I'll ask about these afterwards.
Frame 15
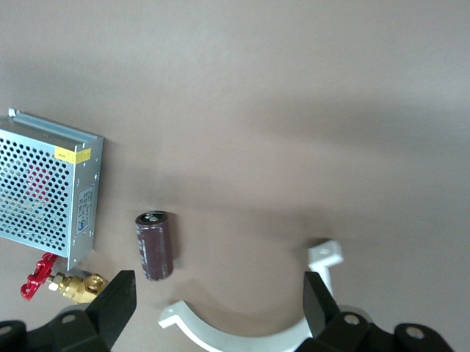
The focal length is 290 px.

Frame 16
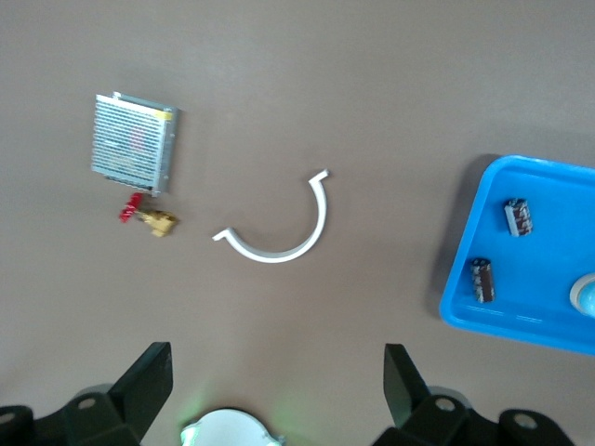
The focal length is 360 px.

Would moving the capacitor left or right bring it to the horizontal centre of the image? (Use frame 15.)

right

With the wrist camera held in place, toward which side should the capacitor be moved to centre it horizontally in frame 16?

left

